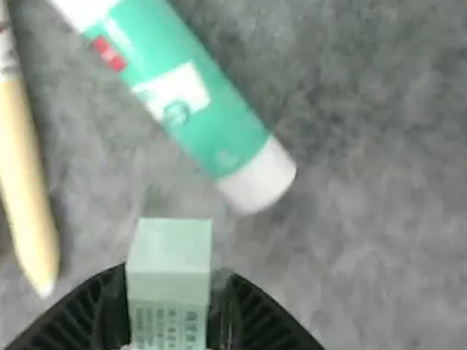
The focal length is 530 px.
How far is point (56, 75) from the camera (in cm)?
14.3
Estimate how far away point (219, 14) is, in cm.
13.5
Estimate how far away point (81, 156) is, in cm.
15.3
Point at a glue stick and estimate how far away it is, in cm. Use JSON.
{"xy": [159, 72], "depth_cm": 12.4}
